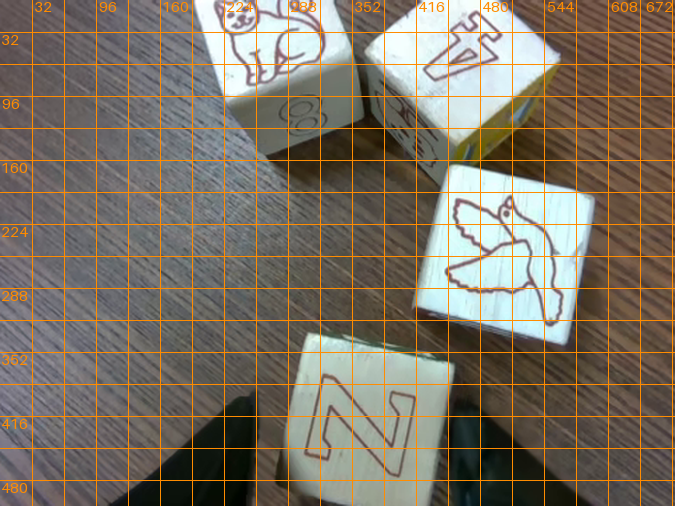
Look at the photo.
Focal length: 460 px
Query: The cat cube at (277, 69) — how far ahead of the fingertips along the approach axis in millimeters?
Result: 35 mm from the fingertips.
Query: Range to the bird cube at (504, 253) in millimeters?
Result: 88 mm or so.
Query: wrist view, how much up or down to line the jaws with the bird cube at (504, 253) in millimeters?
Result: You need 34 mm up.
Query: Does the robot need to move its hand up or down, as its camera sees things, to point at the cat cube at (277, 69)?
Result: The gripper should go up.
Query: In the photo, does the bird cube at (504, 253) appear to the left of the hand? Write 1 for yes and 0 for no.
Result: 0
